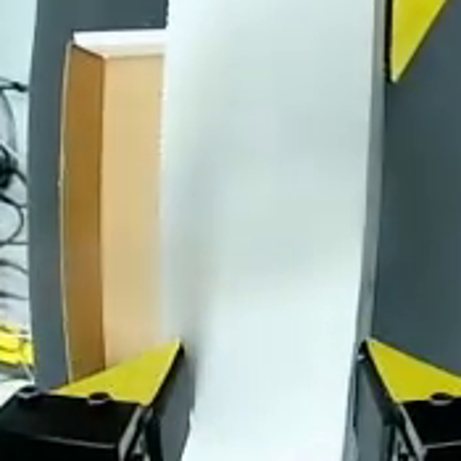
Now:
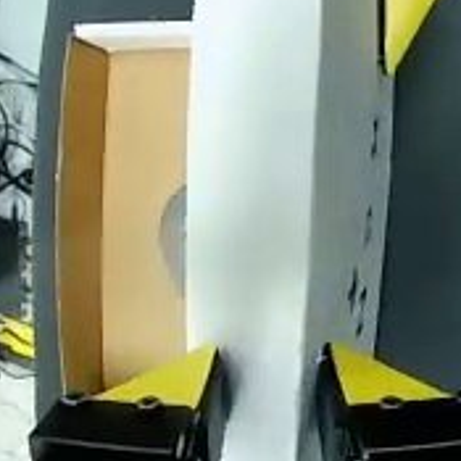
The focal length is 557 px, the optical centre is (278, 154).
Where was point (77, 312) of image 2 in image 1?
[81, 314]
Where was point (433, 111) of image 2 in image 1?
[417, 109]
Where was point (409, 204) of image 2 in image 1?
[397, 196]
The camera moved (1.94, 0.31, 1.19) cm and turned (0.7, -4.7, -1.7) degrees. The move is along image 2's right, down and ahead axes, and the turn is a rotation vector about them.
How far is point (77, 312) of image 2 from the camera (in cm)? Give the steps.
Same point in image 1: (81, 314)
Lens distortion: too large to triangulate
Depth by eye ≈ 26.2 cm
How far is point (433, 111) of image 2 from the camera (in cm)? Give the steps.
Same point in image 1: (417, 109)
Lens distortion: too large to triangulate
Depth by eye ≈ 25.2 cm
